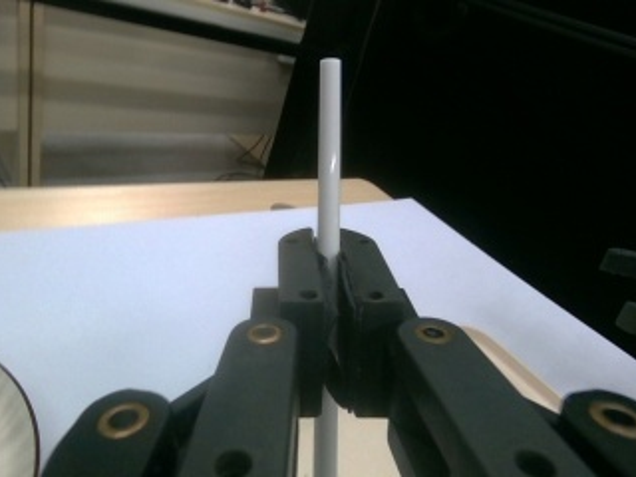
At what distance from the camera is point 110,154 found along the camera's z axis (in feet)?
5.501

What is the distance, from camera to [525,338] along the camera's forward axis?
49.9 cm

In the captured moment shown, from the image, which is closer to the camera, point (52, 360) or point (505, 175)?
point (52, 360)

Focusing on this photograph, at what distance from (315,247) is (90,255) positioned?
0.309 m

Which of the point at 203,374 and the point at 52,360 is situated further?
the point at 203,374

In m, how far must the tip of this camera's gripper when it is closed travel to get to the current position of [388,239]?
0.474

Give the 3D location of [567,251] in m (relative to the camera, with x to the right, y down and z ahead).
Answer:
(0.580, 0.030, 1.053)

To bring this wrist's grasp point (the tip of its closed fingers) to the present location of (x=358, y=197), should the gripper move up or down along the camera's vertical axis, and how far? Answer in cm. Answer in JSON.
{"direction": "up", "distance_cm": 7.4}

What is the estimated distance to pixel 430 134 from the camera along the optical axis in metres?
1.311

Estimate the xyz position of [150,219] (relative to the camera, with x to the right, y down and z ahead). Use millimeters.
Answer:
(-185, -21, 461)

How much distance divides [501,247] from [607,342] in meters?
0.622

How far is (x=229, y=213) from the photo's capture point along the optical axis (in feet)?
1.746

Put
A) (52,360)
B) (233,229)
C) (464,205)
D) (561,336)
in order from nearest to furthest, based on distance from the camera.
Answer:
(52,360), (233,229), (561,336), (464,205)

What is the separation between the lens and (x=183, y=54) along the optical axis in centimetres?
149.0

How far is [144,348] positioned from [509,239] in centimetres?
105.1

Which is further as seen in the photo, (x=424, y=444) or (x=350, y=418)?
(x=350, y=418)

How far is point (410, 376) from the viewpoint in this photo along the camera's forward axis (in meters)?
0.067

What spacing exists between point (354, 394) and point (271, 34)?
144.6 cm

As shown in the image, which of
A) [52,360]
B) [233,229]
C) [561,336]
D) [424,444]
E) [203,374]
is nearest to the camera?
[424,444]

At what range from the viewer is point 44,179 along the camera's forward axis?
4.797ft

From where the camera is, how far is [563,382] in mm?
455

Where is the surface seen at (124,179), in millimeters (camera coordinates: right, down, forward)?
(-798, -242, 1711)

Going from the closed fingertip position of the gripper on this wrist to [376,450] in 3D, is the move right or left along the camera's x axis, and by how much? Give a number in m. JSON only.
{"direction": "right", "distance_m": 0.040}

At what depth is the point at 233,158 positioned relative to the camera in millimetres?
2210

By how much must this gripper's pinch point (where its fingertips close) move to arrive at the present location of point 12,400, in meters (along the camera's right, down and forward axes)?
(-0.156, 0.076, 0.093)

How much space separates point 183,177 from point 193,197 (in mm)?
1435

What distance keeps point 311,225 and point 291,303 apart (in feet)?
1.494
